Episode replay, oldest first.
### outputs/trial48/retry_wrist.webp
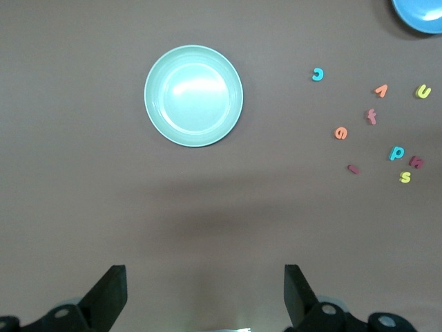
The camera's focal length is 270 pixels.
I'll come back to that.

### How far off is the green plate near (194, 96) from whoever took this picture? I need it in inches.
21.7 inches

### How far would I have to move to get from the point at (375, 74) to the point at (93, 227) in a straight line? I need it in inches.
27.6 inches

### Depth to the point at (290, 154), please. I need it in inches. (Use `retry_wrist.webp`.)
23.0 inches

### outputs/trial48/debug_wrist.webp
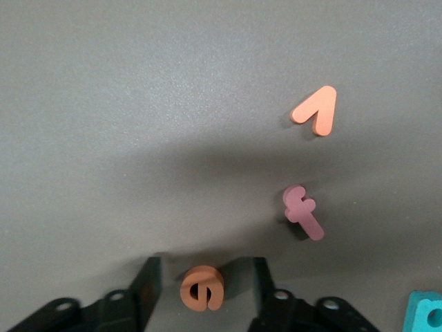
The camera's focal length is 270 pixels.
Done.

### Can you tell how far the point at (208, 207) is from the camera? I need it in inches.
6.1 inches

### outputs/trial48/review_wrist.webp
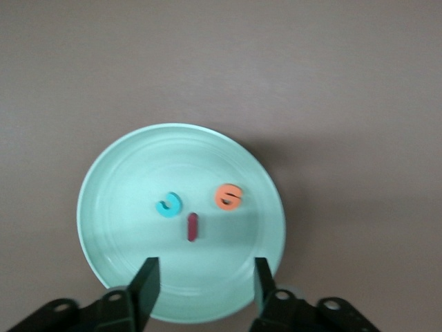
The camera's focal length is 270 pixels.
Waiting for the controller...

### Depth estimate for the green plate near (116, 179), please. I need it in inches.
10.0 inches

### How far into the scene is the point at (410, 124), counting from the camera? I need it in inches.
9.4 inches

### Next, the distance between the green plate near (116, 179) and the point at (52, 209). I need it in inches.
3.5 inches

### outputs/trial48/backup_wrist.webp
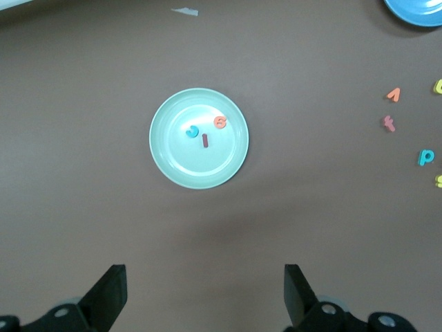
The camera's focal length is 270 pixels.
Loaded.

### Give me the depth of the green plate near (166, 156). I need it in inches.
21.5 inches

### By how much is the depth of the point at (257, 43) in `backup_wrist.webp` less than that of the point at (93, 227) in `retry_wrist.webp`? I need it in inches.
3.4 inches

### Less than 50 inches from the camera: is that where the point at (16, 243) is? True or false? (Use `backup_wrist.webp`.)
true

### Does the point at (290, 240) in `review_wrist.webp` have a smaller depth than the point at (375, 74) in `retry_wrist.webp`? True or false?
true

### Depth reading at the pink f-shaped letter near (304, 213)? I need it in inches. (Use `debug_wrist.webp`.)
5.8 inches

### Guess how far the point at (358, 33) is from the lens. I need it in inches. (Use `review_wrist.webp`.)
9.0 inches

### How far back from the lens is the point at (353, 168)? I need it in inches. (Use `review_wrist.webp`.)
9.8 inches

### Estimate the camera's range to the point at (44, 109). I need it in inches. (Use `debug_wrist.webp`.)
5.8 inches

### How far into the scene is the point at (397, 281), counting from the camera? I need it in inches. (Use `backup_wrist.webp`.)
22.5 inches

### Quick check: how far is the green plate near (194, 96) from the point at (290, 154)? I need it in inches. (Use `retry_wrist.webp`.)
9.5 inches

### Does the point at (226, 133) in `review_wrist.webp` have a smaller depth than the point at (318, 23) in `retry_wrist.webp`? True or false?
true

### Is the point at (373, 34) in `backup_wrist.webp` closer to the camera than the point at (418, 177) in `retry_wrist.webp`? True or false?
true

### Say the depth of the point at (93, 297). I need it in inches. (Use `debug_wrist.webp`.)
6.4 inches

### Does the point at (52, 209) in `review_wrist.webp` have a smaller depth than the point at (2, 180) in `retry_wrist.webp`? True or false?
true

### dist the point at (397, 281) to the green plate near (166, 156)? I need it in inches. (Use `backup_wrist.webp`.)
22.0 inches

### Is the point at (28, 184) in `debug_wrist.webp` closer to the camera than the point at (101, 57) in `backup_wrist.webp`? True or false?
true

